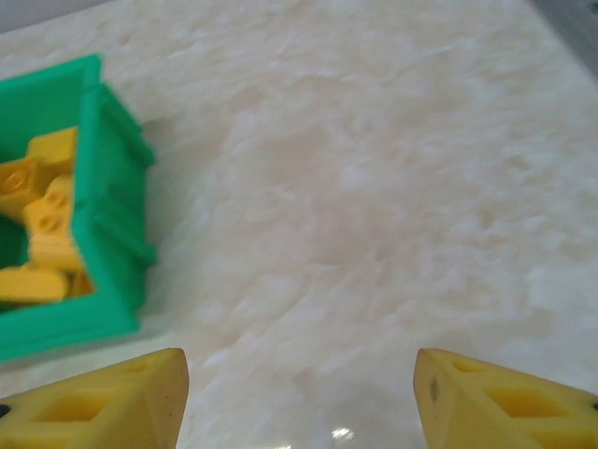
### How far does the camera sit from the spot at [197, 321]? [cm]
roughly 23.2 centimetres

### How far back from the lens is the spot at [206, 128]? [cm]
roughly 30.6 centimetres

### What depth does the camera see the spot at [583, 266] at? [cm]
roughly 20.7 centimetres

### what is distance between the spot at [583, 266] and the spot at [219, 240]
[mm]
roughly 223 millimetres

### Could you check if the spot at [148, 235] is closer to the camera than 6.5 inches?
no

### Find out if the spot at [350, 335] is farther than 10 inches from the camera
no

